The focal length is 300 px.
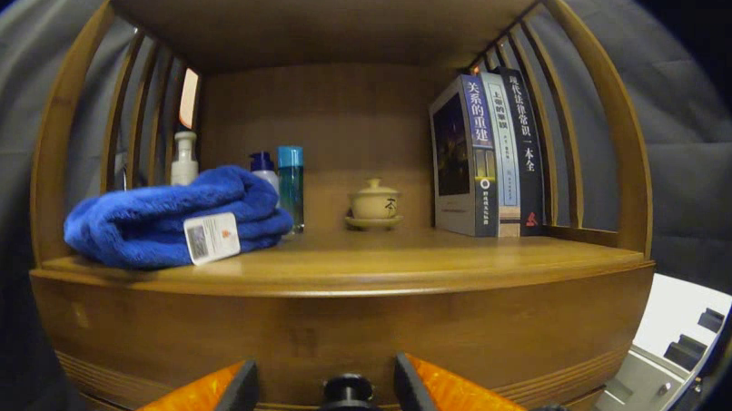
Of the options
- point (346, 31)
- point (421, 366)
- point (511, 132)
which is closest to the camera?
point (421, 366)

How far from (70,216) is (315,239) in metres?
0.287

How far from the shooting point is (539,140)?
373 millimetres

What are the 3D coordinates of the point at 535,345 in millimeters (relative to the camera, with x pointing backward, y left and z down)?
(-167, -128, 107)

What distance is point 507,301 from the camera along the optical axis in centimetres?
16.5

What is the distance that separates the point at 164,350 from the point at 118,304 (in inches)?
2.00

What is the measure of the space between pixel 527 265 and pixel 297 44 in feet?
1.809

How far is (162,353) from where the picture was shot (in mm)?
140

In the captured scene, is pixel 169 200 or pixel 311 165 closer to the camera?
pixel 169 200

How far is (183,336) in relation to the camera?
0.468ft

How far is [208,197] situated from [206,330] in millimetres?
115

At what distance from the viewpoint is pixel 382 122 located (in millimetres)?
577

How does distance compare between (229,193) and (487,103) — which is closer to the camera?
(229,193)

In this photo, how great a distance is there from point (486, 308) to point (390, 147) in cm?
46.1

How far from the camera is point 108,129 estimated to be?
262 millimetres

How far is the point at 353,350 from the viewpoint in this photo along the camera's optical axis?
151 millimetres

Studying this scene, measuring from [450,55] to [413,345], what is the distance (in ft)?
1.995

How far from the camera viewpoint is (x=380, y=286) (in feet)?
0.523

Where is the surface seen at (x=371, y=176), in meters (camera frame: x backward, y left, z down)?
(-0.573, -0.012, -0.065)

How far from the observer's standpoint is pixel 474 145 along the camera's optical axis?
14.62 inches

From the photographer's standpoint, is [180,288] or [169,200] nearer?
[180,288]

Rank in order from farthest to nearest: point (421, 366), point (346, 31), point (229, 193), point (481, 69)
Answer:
point (481, 69) > point (346, 31) > point (229, 193) > point (421, 366)

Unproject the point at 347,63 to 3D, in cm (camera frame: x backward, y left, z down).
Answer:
(-57.6, 2.8, -35.4)
